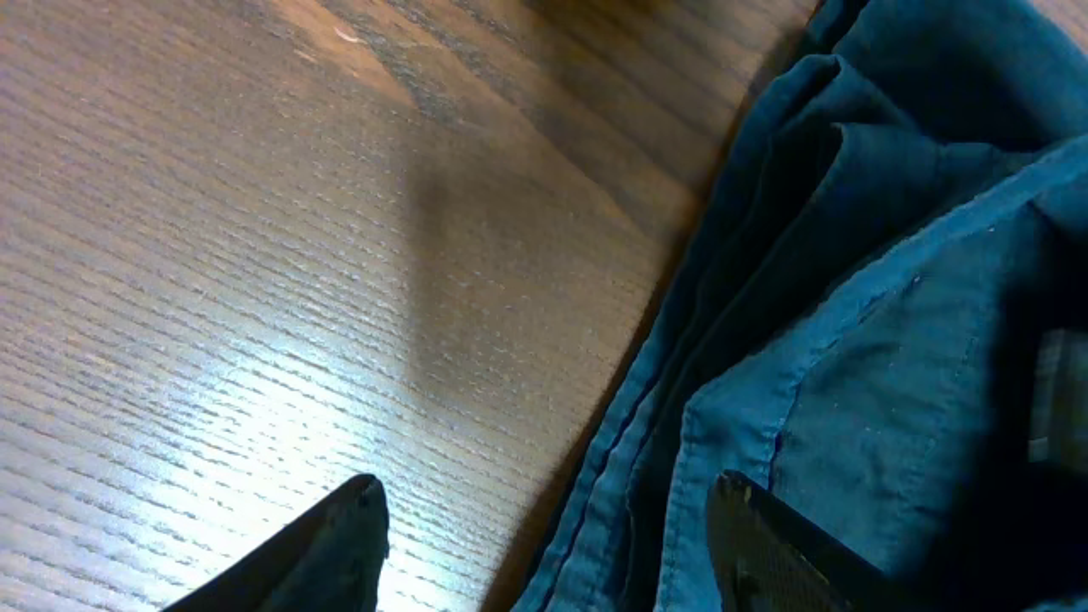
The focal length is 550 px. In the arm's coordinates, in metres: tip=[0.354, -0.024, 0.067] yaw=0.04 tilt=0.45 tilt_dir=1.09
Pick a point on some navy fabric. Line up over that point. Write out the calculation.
Navy fabric: pixel (881, 272)
Where the gripper would land: (485, 395)
Offset right in the picture ≈ 0.101 m
Offset up in the picture ≈ 0.040 m
Picture right, in the arm's axes = (cos(yaw), sin(yaw)) = (cos(0.04), sin(0.04)) = (0.999, 0.040)
Picture up, in the arm's axes = (-sin(yaw), cos(yaw)) = (-0.040, 0.999)
Move = offset right · picture right + offset up · picture up = 0.101 · (0.999, 0.040) + 0.040 · (-0.040, 0.999) = (0.099, 0.044) m
Goal = tip + move = (0.354, -0.024) + (0.099, 0.044) = (0.453, 0.020) m
Length of the move = √(0.099² + 0.044²) = 0.108 m
Lined up before the move (within 0.02 m)? 0.108 ≥ 0.02, so no
